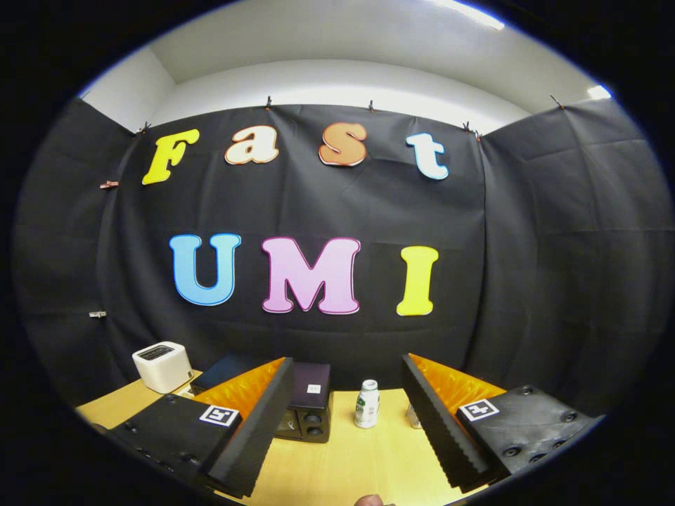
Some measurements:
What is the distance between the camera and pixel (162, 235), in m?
0.825 meters

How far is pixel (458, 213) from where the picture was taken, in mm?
950 millimeters

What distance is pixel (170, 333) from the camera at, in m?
0.778 meters

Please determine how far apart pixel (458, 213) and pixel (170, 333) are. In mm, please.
1469 millimeters

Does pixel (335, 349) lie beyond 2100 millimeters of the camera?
no

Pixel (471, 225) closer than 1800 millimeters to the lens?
yes

